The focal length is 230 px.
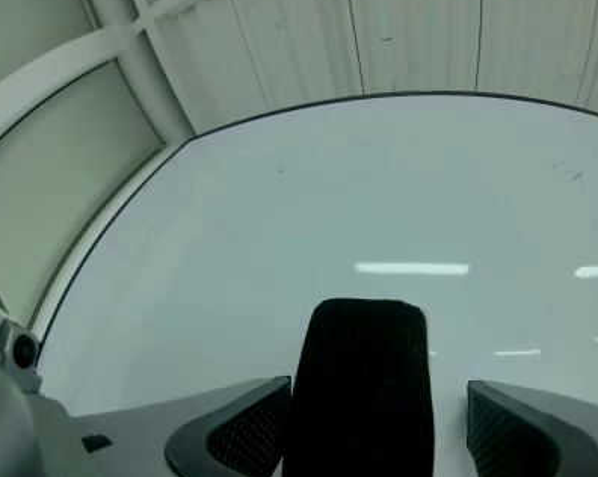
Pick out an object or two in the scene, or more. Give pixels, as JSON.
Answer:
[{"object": "eraser", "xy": [357, 440]}]

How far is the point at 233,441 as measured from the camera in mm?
62

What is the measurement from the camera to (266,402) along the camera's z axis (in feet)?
0.277

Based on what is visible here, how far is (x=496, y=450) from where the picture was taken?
0.044 metres

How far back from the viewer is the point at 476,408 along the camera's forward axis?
0.066 metres
